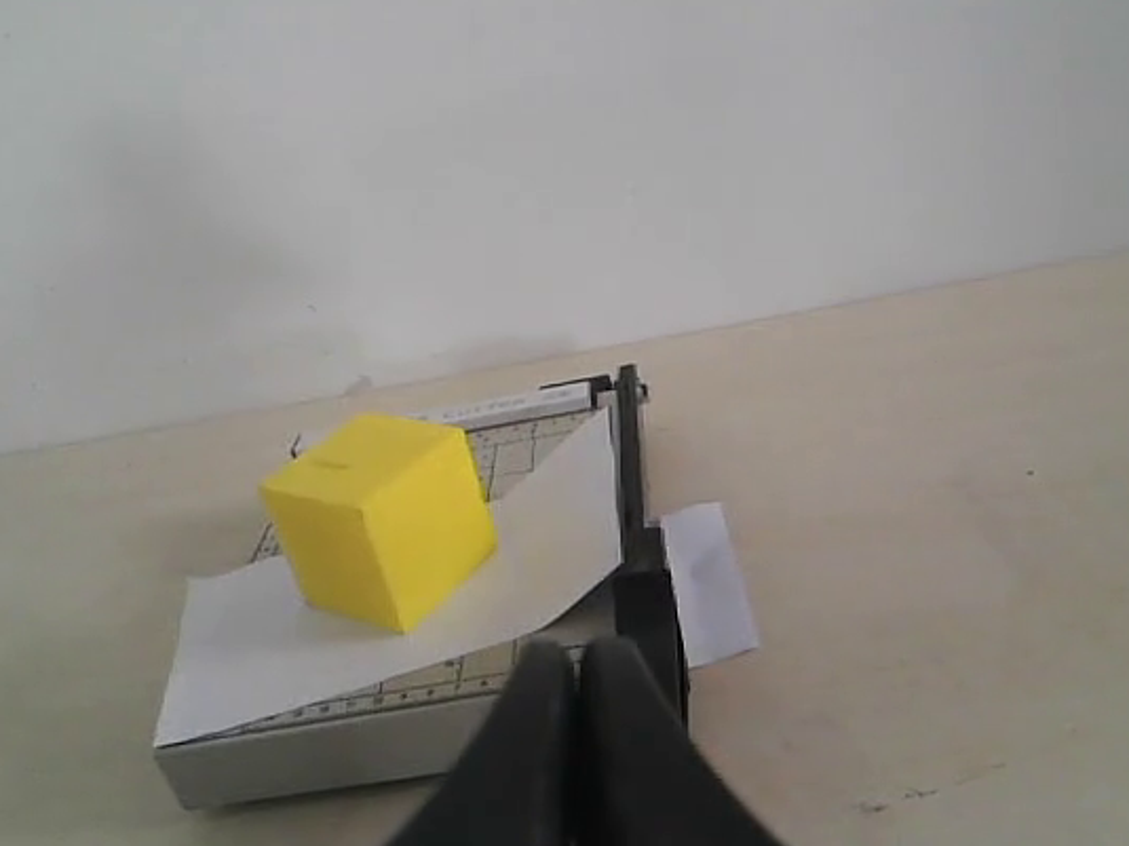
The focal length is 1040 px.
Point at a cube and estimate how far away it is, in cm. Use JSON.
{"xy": [383, 520], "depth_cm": 39.6}
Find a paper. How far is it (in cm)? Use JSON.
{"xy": [260, 657], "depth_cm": 42.0}
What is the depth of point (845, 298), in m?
0.672
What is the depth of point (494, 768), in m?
0.087
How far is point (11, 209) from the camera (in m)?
0.669
